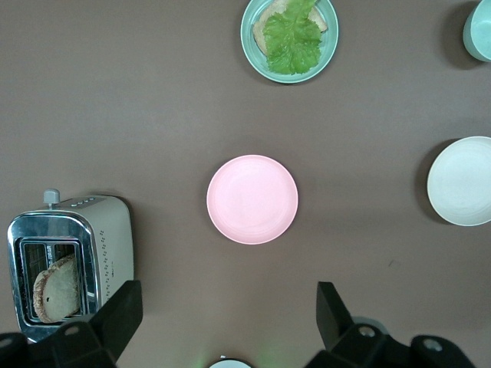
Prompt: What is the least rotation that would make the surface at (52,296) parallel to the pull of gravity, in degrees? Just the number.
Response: 24

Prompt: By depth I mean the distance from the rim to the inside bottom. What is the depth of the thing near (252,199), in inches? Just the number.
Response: 0.6

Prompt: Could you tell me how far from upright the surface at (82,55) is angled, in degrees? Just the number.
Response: 90

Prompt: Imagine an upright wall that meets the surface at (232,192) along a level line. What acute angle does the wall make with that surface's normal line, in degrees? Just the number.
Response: 2

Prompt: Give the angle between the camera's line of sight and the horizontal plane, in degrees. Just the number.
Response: 82

